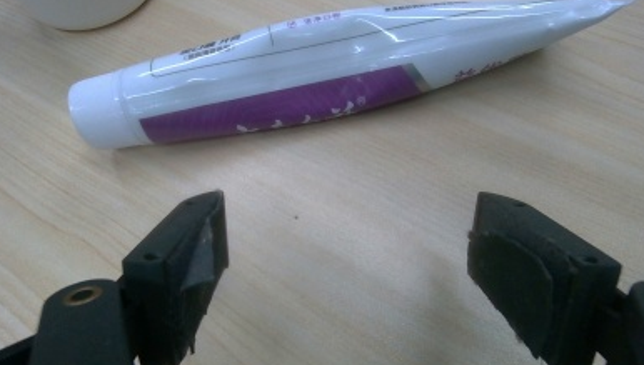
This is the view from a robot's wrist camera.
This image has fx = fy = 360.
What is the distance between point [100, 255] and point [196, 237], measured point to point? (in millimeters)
77 mm

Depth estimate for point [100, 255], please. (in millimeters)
128 mm

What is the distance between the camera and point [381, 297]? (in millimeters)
121 mm

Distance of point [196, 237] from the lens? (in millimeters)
75 mm

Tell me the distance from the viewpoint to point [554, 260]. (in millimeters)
66 mm

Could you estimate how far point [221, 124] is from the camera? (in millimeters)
138 mm

